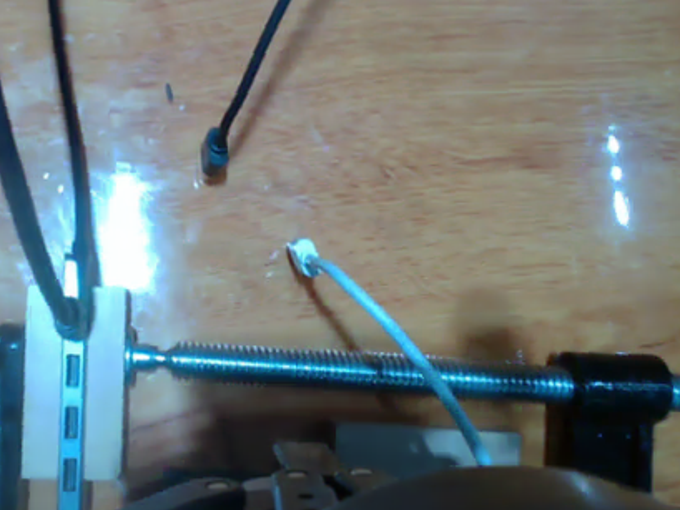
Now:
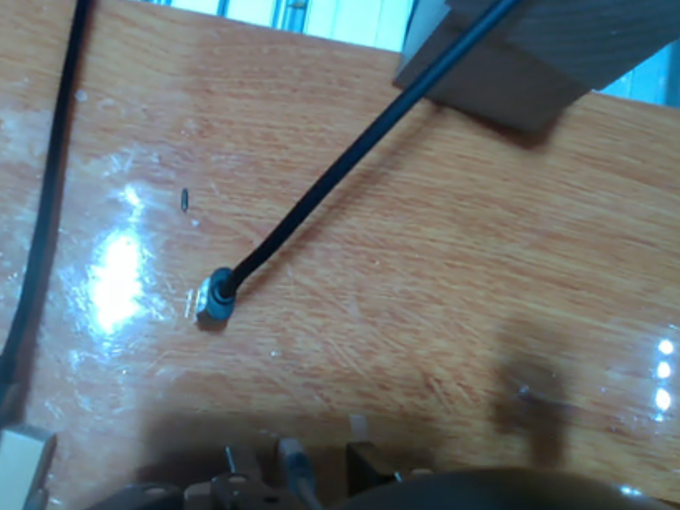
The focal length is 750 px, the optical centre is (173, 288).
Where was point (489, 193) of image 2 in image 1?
[392, 19]
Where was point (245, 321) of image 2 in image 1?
[239, 169]
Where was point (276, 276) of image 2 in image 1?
[253, 130]
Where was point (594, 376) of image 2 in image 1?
[508, 130]
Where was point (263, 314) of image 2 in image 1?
[251, 160]
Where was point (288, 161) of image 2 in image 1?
[237, 41]
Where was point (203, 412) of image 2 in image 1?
[229, 243]
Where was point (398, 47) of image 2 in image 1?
out of view
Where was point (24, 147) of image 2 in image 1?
[39, 89]
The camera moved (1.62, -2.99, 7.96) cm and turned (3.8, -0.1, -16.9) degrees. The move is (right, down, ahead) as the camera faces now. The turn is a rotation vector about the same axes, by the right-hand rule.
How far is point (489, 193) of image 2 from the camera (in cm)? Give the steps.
In image 1: (392, 19)
Lens distortion: small
Without the rotation = (392, 19) rotated by (-3.8, 0.1, 16.9) degrees = (450, 147)
Disparity in y = 147 - 193 = -46 px
Pixels from centre = 147 - 288 = -141 px
Depth = (focal length * move down - pixels from centre * move ahead) / disparity = (750 * (-2.99) - (-141) * 7.96) / (-46) = (-2242.5 - (-1122.36)) / (-46) = -1120.14 / (-46) = 24.4 cm
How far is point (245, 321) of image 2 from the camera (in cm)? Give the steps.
In image 1: (239, 169)
Lens distortion: small
Without the rotation = (239, 169) rotated by (-3.8, 0.1, 16.9) degrees = (264, 243)
Disparity in y = 243 - 321 = -78 px
Pixels from centre = 243 - 288 = -45 px
Depth = (focal length * move down - pixels from centre * move ahead) / disparity = (750 * (-2.99) - (-45) * 7.96) / (-78) = (-2242.5 - (-358.2)) / (-78) = -1884.3 / (-78) = 24.2 cm
